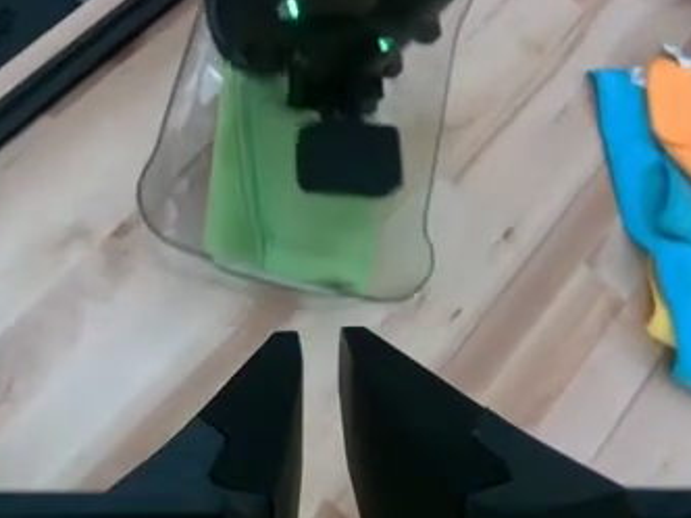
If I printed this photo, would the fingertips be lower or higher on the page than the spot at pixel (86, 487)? higher
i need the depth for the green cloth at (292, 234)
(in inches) ~18.4 inches
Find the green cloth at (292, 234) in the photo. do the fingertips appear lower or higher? lower
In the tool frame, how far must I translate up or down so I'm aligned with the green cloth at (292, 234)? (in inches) down by 3.9 inches
